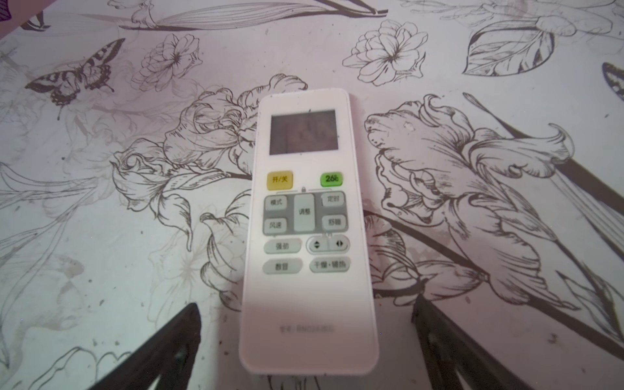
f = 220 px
**How far in front of the tool tip does the white remote control at <305, 219> sit along the approach axis, ignoring sideways offset? In millimetres, please.**
25 mm

**The white remote control at <305, 219> sideways from the fingers: how far? In millimetres, please.**
right: 1 mm

**How far do you have to raise or lower the gripper, in its own frame, to point straight at the white remote control at <305, 219>? In millimetres, please.**
up: 29 mm

